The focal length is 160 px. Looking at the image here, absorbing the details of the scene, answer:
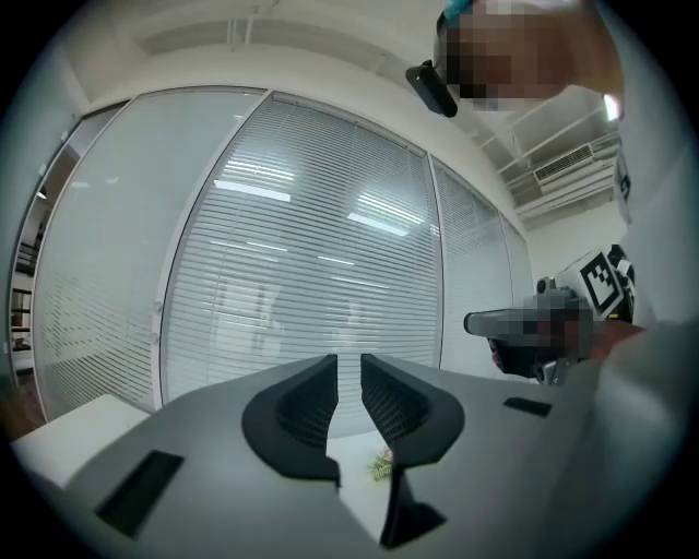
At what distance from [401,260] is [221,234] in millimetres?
695

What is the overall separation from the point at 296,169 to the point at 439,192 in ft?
2.803

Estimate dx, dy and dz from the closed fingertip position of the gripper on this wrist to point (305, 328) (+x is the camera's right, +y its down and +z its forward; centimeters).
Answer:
(-15.3, 10.9, 40.8)

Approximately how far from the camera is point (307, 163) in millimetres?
601

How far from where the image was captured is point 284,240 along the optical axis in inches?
20.80

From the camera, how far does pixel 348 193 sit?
0.657 meters

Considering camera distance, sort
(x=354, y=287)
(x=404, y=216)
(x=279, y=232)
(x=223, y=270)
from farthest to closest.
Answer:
(x=404, y=216)
(x=354, y=287)
(x=279, y=232)
(x=223, y=270)

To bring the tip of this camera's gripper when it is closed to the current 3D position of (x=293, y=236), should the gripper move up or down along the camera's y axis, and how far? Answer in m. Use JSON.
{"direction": "up", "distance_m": 0.200}

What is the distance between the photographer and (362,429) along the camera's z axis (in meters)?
0.526

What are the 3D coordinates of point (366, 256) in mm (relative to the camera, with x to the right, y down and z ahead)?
(67, -90, 644)

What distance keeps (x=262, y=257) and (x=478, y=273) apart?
4.029 ft

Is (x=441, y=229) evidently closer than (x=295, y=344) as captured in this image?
No

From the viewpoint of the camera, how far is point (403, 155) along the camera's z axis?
2.806 feet

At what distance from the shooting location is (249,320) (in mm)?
452

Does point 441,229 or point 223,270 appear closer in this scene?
point 223,270

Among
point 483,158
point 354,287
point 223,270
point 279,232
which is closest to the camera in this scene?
point 223,270

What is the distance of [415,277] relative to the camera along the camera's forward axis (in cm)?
71.9

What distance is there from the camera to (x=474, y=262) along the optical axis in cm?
93.3

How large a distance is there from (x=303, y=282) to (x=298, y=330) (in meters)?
0.158

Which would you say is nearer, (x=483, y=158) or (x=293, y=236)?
(x=293, y=236)

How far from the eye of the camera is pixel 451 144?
46.38 inches

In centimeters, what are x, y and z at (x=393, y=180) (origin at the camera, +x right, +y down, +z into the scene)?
(23.1, -51.5, 77.5)

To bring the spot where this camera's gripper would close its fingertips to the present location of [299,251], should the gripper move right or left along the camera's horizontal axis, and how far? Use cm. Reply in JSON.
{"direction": "left", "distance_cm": 17.7}

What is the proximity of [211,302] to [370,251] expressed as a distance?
1.928 feet

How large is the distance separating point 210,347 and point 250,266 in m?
0.283

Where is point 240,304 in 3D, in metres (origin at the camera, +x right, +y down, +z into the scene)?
(-0.332, 0.078, 0.448)

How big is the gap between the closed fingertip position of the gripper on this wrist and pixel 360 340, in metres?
0.509
